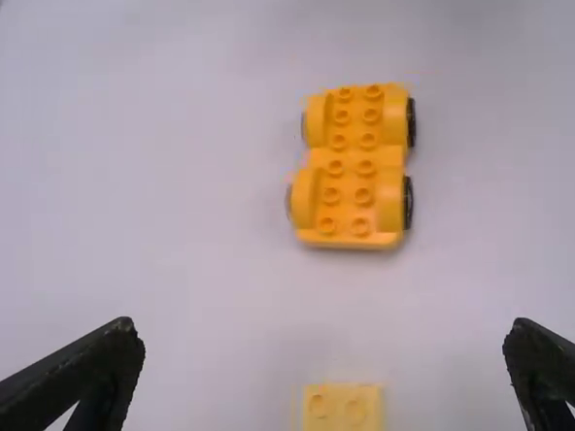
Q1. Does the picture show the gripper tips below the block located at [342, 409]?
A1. Nope

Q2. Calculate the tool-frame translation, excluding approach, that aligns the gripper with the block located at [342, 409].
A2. Right 0.9 cm, then down 6.9 cm

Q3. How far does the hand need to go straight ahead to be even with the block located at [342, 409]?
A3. 2.9 cm

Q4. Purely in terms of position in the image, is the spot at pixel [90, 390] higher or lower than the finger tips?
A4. Lower

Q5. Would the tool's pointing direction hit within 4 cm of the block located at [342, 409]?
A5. Nope

